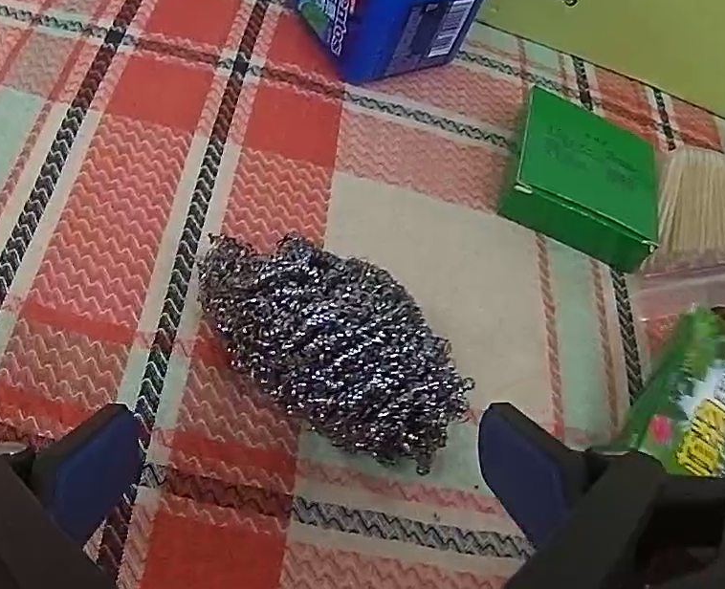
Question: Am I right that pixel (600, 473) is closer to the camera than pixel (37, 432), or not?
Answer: yes

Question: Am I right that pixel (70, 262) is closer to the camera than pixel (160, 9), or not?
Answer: yes

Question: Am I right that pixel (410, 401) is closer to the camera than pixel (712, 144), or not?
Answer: yes

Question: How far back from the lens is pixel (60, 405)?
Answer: 6.8 in

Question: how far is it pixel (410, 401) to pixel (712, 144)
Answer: 10.2 in

